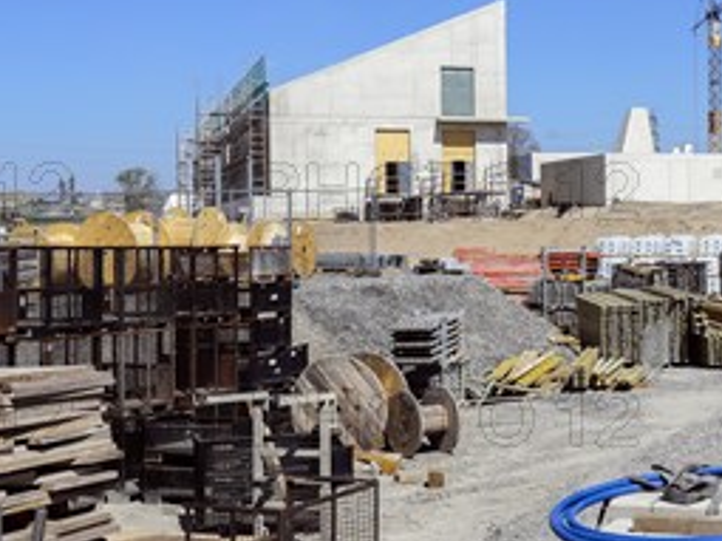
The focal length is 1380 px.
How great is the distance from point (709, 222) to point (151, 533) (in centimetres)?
4591

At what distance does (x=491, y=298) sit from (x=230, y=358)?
1267cm

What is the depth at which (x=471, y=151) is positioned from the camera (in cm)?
5991

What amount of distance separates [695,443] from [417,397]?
4.39 metres

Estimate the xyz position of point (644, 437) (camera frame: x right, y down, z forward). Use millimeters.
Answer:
(4042, 2396, 19375)

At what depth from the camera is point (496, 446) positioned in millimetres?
19213

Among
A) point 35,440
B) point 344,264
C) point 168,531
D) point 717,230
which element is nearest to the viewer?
point 35,440

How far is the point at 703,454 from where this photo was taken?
1723 centimetres

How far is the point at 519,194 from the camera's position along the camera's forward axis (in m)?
61.9

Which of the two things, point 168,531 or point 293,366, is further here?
point 293,366

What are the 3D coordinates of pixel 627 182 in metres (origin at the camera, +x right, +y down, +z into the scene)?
(11.86, -3.93, 60.56)

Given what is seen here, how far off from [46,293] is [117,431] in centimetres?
175

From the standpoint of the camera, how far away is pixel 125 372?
1641 cm

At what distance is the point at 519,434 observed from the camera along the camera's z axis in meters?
20.2

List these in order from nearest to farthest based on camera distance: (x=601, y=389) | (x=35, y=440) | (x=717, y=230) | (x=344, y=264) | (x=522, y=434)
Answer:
(x=35, y=440) < (x=522, y=434) < (x=601, y=389) < (x=344, y=264) < (x=717, y=230)

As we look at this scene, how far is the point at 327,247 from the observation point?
48818mm

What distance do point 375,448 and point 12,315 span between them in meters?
5.00

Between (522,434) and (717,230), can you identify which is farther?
(717,230)

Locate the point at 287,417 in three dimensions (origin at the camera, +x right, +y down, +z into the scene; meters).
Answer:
(-0.81, 1.66, 15.71)

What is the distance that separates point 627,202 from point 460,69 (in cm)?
953

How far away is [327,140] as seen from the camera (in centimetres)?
5828

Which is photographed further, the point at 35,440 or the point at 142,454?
the point at 142,454

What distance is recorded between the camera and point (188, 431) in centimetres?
1478
